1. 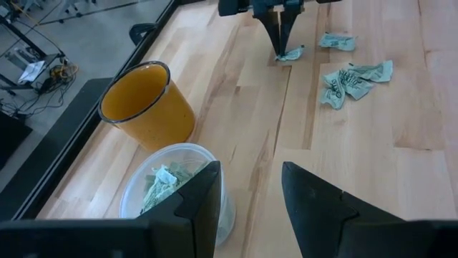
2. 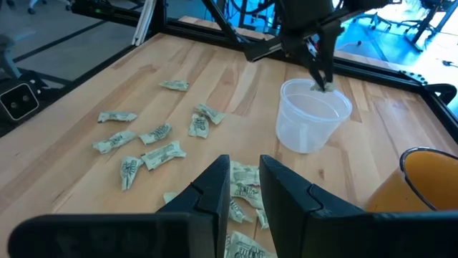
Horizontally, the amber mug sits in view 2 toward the right.
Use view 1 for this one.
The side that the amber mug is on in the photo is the left.
